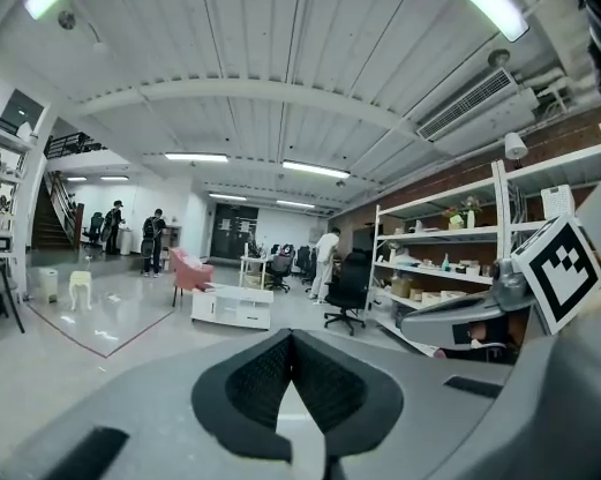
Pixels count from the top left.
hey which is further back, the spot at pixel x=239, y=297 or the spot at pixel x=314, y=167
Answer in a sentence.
The spot at pixel x=314, y=167 is more distant.
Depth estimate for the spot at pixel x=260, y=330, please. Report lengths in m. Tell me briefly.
Around 2.04 m.
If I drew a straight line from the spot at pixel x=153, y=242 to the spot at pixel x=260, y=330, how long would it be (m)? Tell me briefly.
Just about 3.24 m.
